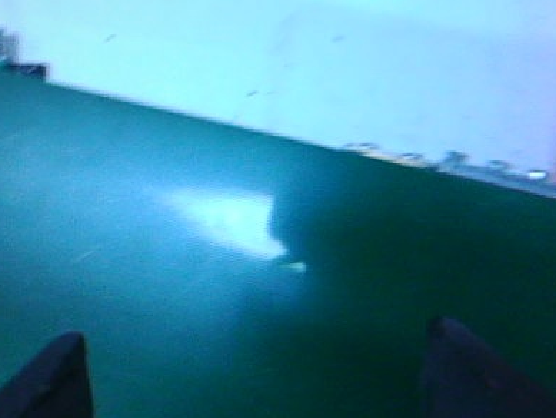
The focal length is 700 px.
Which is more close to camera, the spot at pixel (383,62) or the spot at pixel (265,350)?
the spot at pixel (265,350)
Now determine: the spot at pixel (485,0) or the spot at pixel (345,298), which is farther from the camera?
the spot at pixel (485,0)
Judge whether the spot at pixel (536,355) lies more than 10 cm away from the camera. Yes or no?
yes
